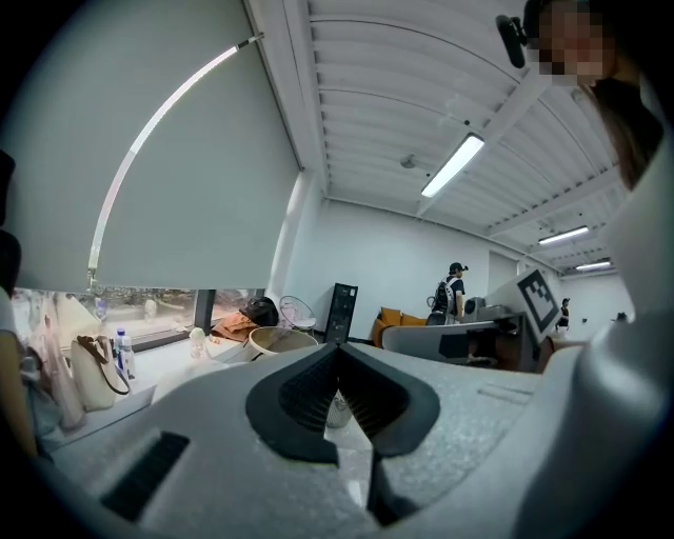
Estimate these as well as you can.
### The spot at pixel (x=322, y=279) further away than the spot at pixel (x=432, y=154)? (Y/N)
Y

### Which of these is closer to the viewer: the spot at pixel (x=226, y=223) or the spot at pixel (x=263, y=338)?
The spot at pixel (x=226, y=223)

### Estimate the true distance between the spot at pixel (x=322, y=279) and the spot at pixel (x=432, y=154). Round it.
About 9ft

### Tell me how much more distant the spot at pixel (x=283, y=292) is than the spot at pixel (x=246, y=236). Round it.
About 2ft

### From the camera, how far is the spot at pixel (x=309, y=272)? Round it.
About 10ft

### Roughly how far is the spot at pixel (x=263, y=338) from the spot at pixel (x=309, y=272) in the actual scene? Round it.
About 6ft

